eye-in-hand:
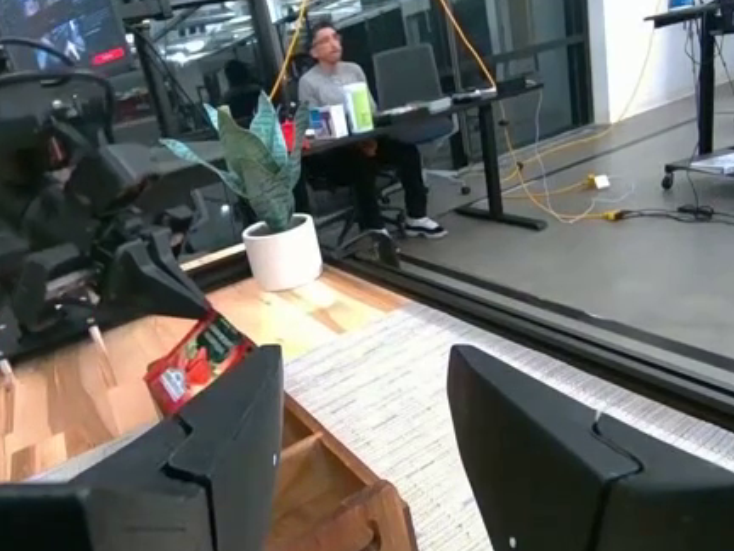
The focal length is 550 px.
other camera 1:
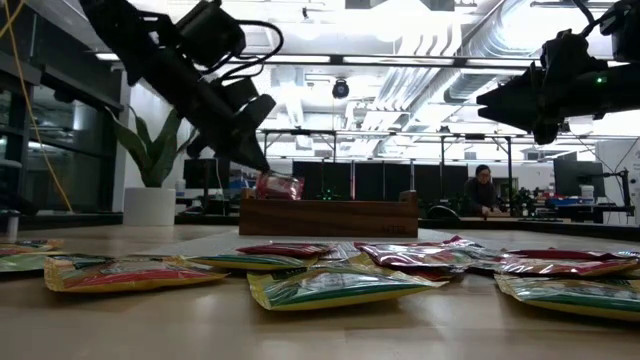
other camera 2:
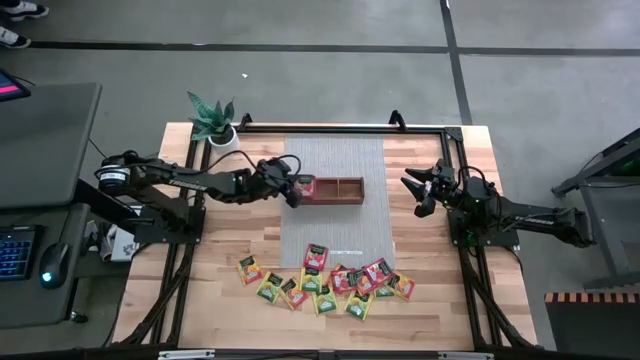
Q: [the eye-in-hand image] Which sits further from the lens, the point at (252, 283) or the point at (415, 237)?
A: point at (415, 237)
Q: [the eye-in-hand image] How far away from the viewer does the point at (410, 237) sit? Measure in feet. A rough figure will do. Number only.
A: 11
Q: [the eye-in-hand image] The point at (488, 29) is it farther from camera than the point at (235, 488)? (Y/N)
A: Y
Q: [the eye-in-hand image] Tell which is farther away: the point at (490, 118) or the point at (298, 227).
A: point at (490, 118)
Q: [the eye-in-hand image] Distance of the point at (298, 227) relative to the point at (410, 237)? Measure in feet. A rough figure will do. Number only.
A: 9
